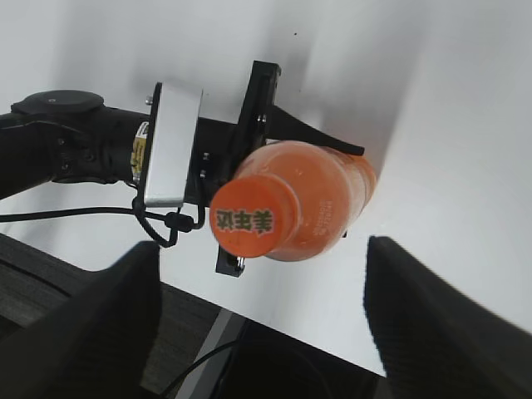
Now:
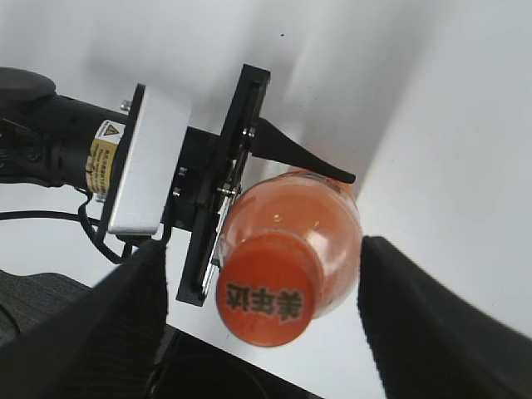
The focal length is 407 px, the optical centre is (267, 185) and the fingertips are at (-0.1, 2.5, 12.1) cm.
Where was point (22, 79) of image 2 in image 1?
[77, 97]
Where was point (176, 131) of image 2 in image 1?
[189, 116]
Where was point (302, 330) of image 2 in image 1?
[276, 244]
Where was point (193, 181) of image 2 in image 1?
[215, 164]
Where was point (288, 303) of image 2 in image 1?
[262, 220]
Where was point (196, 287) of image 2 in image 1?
[232, 260]
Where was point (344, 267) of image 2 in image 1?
[325, 207]
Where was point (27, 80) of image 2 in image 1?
[81, 97]
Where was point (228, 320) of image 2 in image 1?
[220, 238]
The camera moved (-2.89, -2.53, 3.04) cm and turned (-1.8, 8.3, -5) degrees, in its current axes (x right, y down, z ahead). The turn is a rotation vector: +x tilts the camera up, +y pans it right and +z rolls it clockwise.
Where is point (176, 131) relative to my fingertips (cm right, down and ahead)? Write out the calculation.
Match in image 1: (189, 116)
Lens distortion: small
With the camera's turn undone = (189, 116) rotated by (1.8, -8.3, 5) degrees = (132, 90)
Shift in x = 132 - 176 = -44 px
Pixels from centre = 132 - 267 = -135 px
Depth = (focal length * move right - pixels from centre * move ahead) / shift = (407 * (-2.89) - (-135) * 3.04) / (-44) = (-1176.23 - (-410.4)) / (-44) = -765.83 / (-44) = 17.4 cm
Right of the camera = (x - centre x) * depth / focal length = (176 - 267) * 17.4 / 407 = -3.9 cm
Down from the camera = (y - centre y) * depth / focal length = (131 - 185) * 17.4 / 407 = -2.3 cm
From the fingertips = (right, down, depth) - fingertips = (-3.9, -2.3, 17.4) - (-0.1, 2.5, 12.1) = (-3.8, -4.8, 5.3) cm
Is that point where the fingertips would close? no
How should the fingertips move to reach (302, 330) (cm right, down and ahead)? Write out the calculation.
Match in image 1: (276, 244)
Lens distortion: small
With the camera's turn undone = (276, 244) rotated by (1.8, -8.3, 5) degrees = (212, 229)
Shift in y = 229 - 330 = -101 px
Pixels from centre = 229 - 185 = 44 px
Depth = (focal length * move down - pixels from centre * move ahead) / shift = (407 * (-2.53) - 44 * 3.04) / (-101) = (-1029.71 - 133.76) / (-101) = -1163.47 / (-101) = 11.5 cm
Right of the camera = (x - centre x) * depth / focal length = (302 - 267) * 11.5 / 407 = 1.0 cm
Down from the camera = (y - centre y) * depth / focal length = (330 - 185) * 11.5 / 407 = 4.1 cm
From the fingertips = (right, down, depth) - fingertips = (1.0, 4.1, 11.5) - (-0.1, 2.5, 12.1) = (1.1, 1.6, -0.6) cm
Is that point where the fingertips would close? maybe
